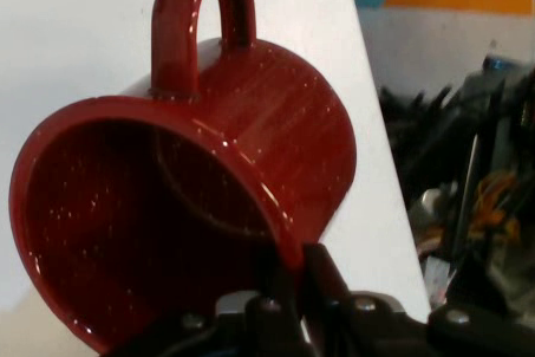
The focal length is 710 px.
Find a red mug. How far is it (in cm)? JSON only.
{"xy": [150, 192], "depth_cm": 25.8}
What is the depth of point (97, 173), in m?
0.235
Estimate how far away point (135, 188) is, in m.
0.252
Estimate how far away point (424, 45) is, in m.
1.193
